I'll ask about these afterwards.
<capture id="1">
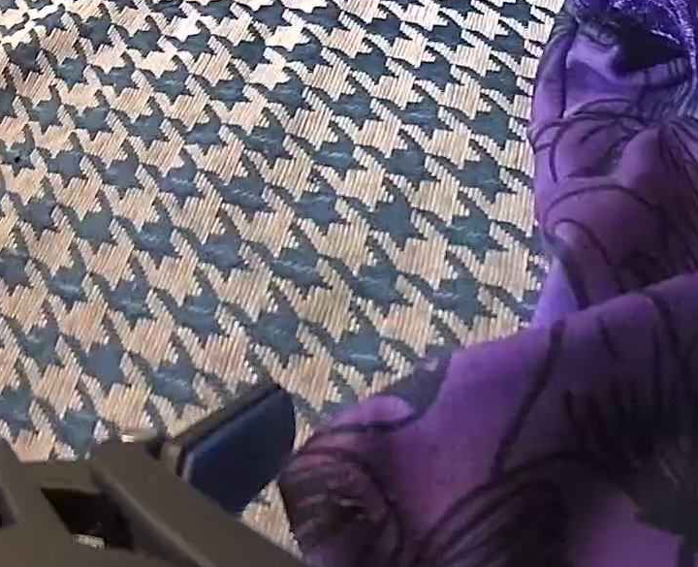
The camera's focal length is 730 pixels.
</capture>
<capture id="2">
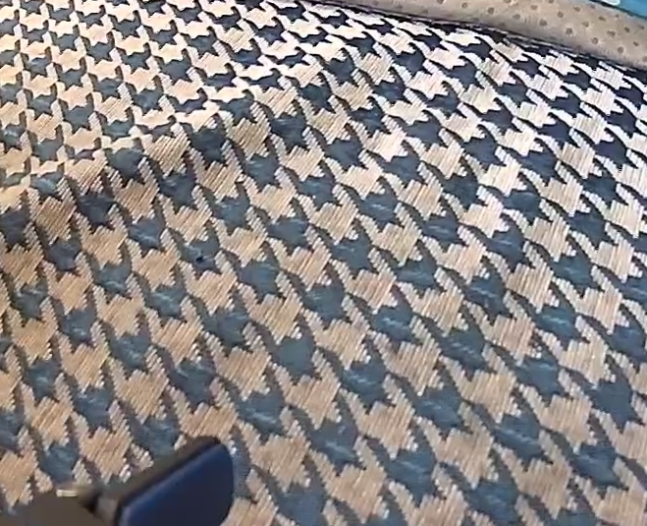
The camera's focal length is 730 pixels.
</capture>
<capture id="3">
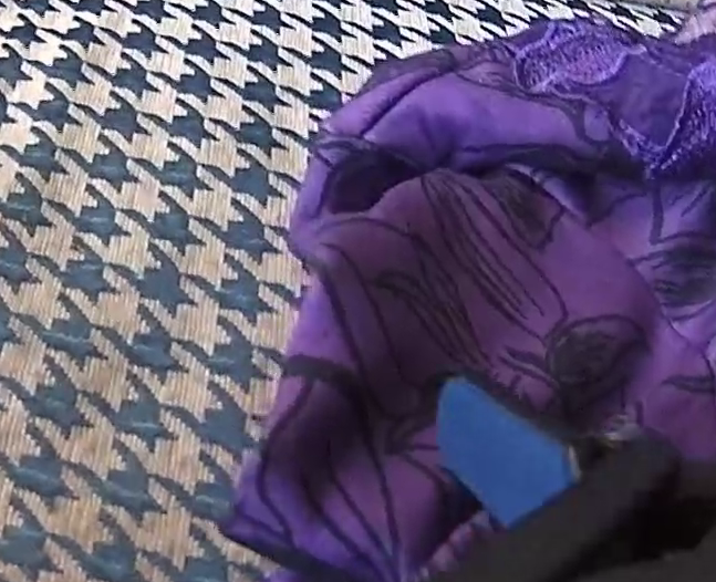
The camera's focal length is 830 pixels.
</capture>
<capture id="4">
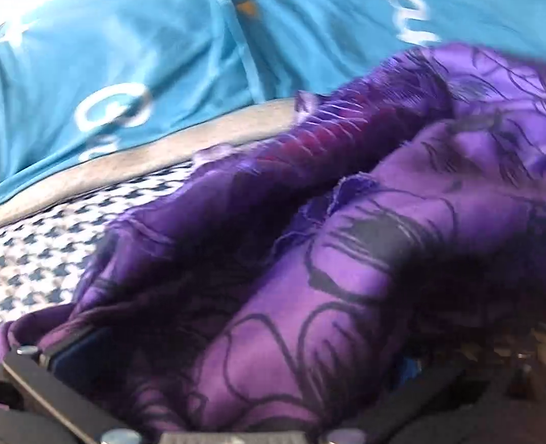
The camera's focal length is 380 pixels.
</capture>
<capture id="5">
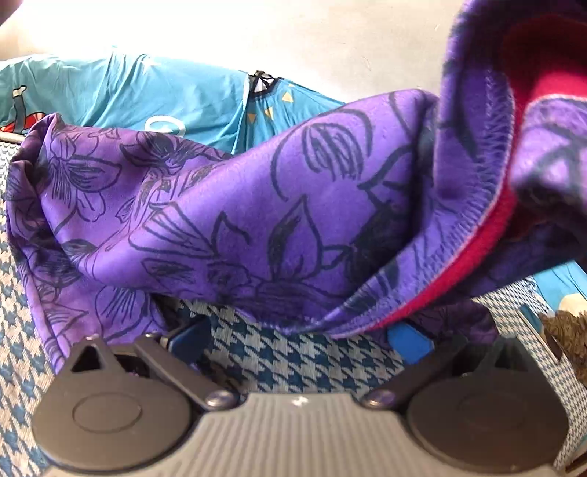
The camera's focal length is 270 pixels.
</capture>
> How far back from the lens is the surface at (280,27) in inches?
Close to 15.2 inches.
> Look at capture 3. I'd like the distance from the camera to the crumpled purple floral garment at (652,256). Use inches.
The camera is 10.3 inches from the crumpled purple floral garment at (652,256).
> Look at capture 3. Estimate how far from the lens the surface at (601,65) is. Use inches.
About 10.6 inches.
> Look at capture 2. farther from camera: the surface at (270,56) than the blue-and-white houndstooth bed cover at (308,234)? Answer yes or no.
Yes
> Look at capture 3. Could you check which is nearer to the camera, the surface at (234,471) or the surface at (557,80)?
The surface at (234,471) is in front.
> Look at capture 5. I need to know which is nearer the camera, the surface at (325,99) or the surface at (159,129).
The surface at (159,129) is the nearer one.
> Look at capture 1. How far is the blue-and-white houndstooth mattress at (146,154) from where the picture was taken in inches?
Depth: 9.7 inches.
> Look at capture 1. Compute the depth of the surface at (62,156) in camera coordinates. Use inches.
Approximately 9.8 inches.
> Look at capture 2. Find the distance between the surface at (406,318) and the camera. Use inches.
The surface at (406,318) sits about 9.1 inches away.
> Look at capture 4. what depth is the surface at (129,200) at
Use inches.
The camera is 10.9 inches from the surface at (129,200).
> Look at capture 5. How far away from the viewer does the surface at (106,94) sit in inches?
It's 12.7 inches away.
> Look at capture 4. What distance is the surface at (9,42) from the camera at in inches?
It's roughly 10.5 inches from the lens.
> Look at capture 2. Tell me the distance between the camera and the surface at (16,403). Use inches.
That's 8.7 inches.
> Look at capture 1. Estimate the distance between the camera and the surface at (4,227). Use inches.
9.2 inches, roughly.
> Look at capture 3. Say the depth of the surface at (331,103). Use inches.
Somewhere near 11.9 inches.
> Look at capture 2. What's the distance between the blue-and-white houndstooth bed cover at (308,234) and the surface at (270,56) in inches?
4.4 inches
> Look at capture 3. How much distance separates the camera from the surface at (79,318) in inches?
Somewhere near 9.3 inches.
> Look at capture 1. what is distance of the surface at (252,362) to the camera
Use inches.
7.9 inches, roughly.
